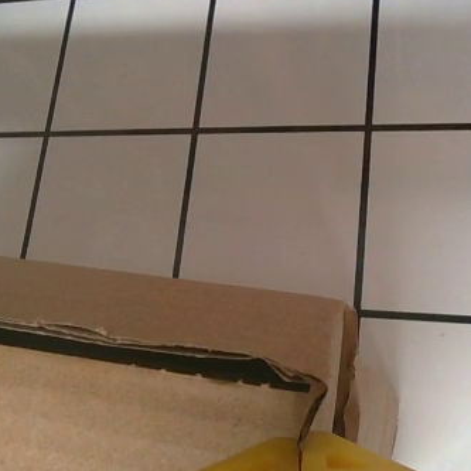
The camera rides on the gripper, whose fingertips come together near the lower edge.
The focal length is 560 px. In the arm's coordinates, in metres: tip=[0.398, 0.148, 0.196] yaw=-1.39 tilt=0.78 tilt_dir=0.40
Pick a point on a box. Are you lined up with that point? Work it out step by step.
Box: pixel (17, 398)
Going straight down, the gripper lands at: (379, 443)
Offset right in the picture ≈ -0.060 m
Offset up in the picture ≈ 0.014 m
Picture right, in the arm's axes = (cos(yaw), sin(yaw)) = (cos(-1.39), sin(-1.39)) = (0.180, -0.984)
Picture up, in the arm's axes = (-sin(yaw), cos(yaw)) = (0.984, 0.180)
Move = offset right × picture right + offset up × picture up = -0.060 × (0.180, -0.984) + 0.014 × (0.984, 0.180) = (0.003, 0.062) m
Target = tip + move = (0.398, 0.148) + (0.003, 0.062) = (0.401, 0.210) m
Length of the move = √(0.003² + 0.062²) = 0.062 m
Lined up (within 0.02 m)? 0.062 ≥ 0.02, so no
